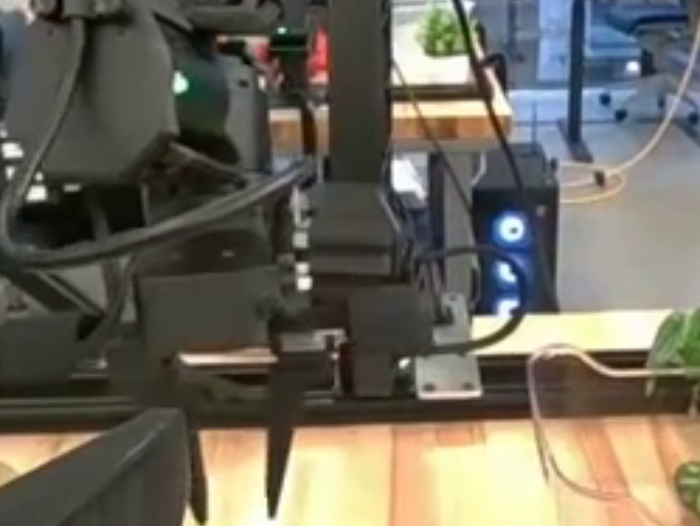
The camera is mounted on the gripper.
camera-to-pixel (74, 4) distance: 33.0 cm.
pixel (35, 496) camera depth: 8.1 cm.
distance camera to pixel (240, 77): 37.4 cm.
pixel (226, 226) z-depth: 33.9 cm.
pixel (274, 316) range from camera: 36.8 cm.
closer to viewer pixel (529, 102) vs pixel (175, 232): Pixel (175, 232).
real distance pixel (274, 316) to pixel (35, 496): 28.7 cm.
